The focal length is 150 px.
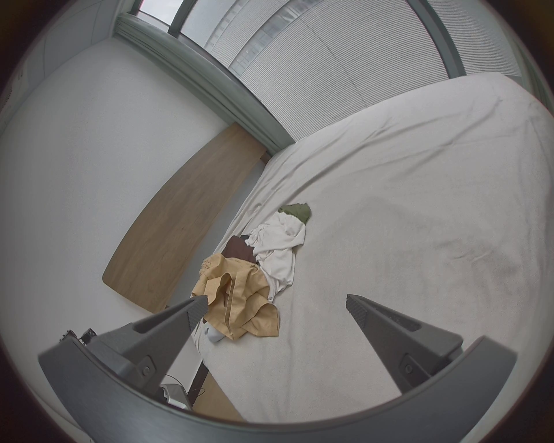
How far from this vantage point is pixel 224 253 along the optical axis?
0.59 meters

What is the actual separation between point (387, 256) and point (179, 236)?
3.093ft

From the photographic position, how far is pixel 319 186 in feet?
1.74

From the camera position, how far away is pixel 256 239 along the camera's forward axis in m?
0.56

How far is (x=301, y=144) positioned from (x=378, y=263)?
1.01 meters

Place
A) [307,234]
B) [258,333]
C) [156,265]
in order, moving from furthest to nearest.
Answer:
[156,265] → [307,234] → [258,333]

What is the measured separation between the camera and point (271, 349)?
27.5 centimetres

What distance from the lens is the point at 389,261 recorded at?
233mm

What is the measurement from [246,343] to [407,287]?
1.280 ft

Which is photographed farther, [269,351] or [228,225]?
[228,225]

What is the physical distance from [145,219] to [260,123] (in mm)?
1072

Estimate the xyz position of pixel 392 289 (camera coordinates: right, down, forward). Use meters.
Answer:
(0.198, 0.115, 0.202)

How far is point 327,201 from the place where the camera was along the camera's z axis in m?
0.45

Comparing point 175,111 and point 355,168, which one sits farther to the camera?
point 175,111

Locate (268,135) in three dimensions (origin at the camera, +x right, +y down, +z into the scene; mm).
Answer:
(-68, -735, 1168)

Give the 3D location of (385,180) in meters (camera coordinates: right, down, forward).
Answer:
(0.290, -0.111, 0.335)

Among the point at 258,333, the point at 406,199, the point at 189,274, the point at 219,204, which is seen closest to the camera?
the point at 406,199

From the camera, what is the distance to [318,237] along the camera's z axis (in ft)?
1.30

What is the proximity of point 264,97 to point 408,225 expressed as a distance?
1.33m

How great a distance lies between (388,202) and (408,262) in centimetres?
15.2

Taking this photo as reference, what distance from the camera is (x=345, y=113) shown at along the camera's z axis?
869mm

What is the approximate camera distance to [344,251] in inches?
12.45

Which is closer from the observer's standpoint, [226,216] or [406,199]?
[406,199]
